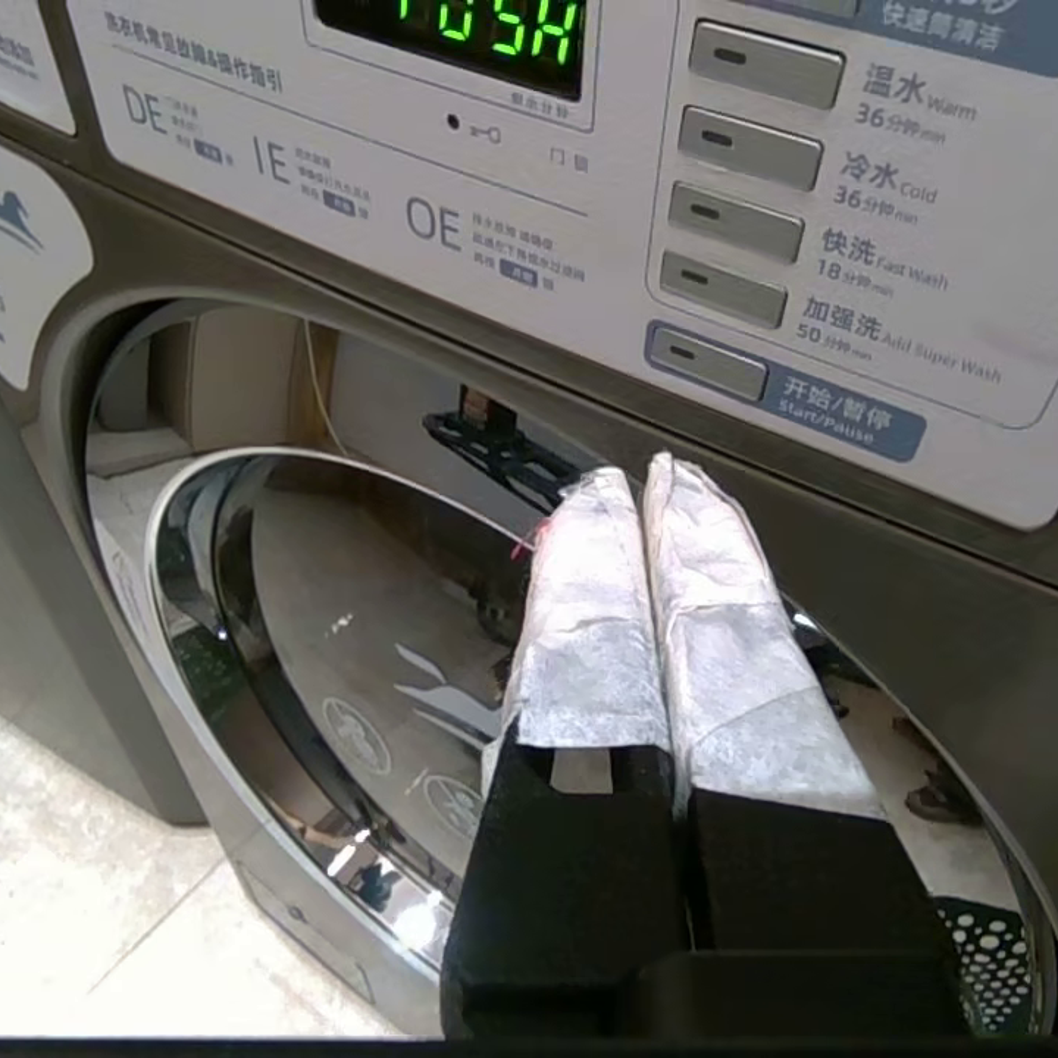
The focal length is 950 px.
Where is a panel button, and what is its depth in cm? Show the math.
Pixel: (795, 71)
Endpoints: (692, 46), (839, 83)
Apparent size = √((839 - 692)² + (83 - 46)²) = 152 px
True size ≈ 2.8 cm
Depth = focal length × true size / apparent size = 950 × 2.8 / 152 = 17.5 cm
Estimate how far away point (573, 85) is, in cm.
19.3
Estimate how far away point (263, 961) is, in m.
0.970
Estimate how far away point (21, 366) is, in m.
0.453
